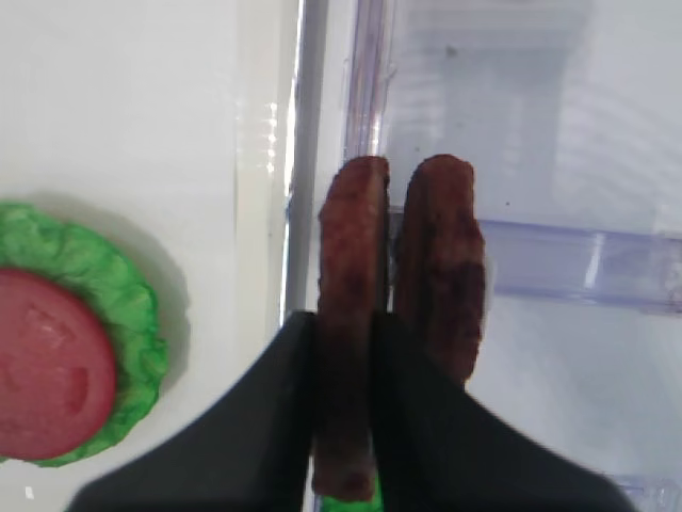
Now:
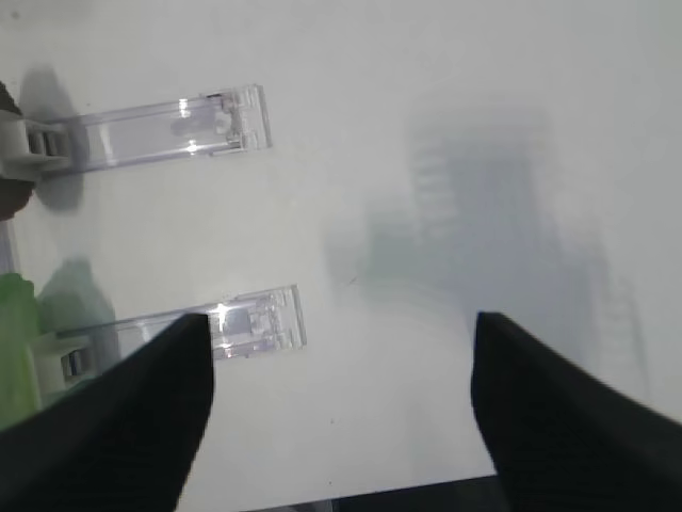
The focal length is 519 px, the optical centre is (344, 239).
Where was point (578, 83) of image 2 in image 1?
out of view
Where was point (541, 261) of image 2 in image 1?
out of view
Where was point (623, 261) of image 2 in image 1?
out of view
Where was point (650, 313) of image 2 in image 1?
out of view
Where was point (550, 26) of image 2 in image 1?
out of view
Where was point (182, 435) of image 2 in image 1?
on the gripper
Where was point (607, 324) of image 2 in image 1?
out of view
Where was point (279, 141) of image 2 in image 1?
out of view
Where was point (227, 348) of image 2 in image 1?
out of view
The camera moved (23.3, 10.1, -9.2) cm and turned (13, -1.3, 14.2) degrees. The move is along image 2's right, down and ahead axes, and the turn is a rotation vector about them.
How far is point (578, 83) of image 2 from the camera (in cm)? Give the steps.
Same point in image 1: out of view, so can't triangulate
Estimated depth ≈ 31.9 cm
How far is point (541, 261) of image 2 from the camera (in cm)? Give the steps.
Same point in image 1: out of view, so can't triangulate
Estimated depth ≈ 32.4 cm
